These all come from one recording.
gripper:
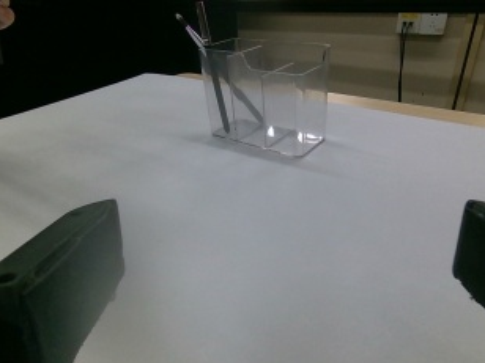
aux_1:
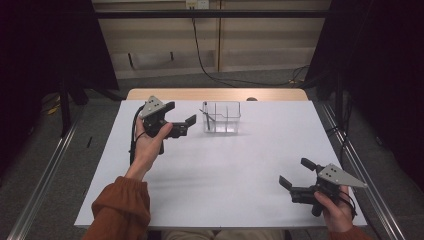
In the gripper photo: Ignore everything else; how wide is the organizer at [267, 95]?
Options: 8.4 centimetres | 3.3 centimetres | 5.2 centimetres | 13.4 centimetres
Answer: 13.4 centimetres
